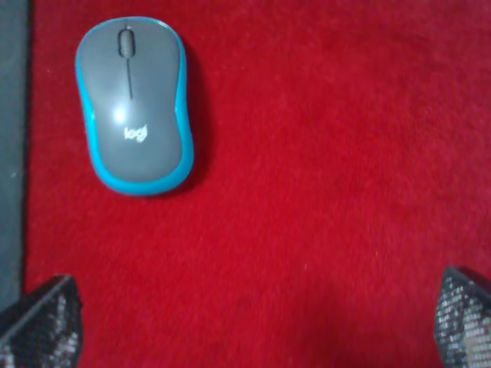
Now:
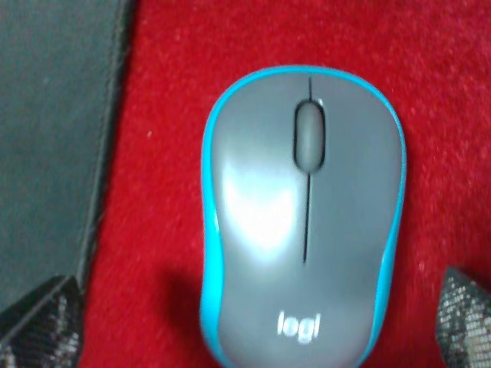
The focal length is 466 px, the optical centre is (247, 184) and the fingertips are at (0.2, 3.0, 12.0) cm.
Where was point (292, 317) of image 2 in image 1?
[132, 129]
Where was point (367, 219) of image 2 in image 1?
[161, 76]
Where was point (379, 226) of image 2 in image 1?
[169, 79]
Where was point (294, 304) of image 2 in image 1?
[131, 122]
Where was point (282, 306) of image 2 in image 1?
[125, 124]
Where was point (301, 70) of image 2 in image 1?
[121, 19]
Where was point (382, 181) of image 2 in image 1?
[166, 60]
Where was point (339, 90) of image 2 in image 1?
[141, 23]
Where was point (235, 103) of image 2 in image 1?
[89, 39]
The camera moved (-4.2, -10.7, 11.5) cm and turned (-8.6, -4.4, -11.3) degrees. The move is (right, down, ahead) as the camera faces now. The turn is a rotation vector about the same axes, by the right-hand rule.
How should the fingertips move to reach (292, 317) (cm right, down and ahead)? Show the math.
In image 1: (132, 129)
Lens distortion: small
Corrected for the turn = (132, 129) rotated by (8.6, 4.4, 11.3) degrees = (186, 39)
Disparity in y = 39 - 317 = -278 px
Pixels from centre = 39 - 184 = -145 px
Depth = (focal length × move down - pixels from centre × move ahead) / disparity = (466 × (-10.7) - (-145) × 11.5) / (-278) = (-4986.2 - (-1667.5)) / (-278) = -3318.7 / (-278) = 11.9 cm
Right of the camera = (x - centre x) × depth / focal length = (292 - 247) × 11.9 / 466 = 1.1 cm
Down from the camera = (y - centre y) × depth / focal length = (317 - 184) × 11.9 / 466 = 3.4 cm
From the fingertips = (right, down, depth) - fingertips = (1.1, 3.4, 11.9) - (0.2, 3.0, 12.0) = (0.9, 0.4, -0.1) cm
Between the fingers? yes
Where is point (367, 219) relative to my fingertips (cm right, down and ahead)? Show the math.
In image 1: (161, 76)
Lens distortion: small
Corrected for the turn = (161, 76) rotated by (8.6, 4.4, 11.3) degrees = (225, -11)
Disparity in y = -11 - 219 = -230 px
Pixels from centre = -11 - 184 = -195 px
Depth = (focal length × move down - pixels from centre × move ahead) / disparity = (466 × (-10.7) - (-195) × 11.5) / (-230) = (-4986.2 - (-2242.5)) / (-230) = -2743.7 / (-230) = 11.9 cm
Right of the camera = (x - centre x) × depth / focal length = (367 - 247) × 11.9 / 466 = 3.1 cm
Down from the camera = (y - centre y) × depth / focal length = (219 - 184) × 11.9 / 466 = 0.9 cm
From the fingertips = (right, down, depth) - fingertips = (3.1, 0.9, 11.9) - (0.2, 3.0, 12.0) = (2.9, -2.1, -0.1) cm
Between the fingers? no
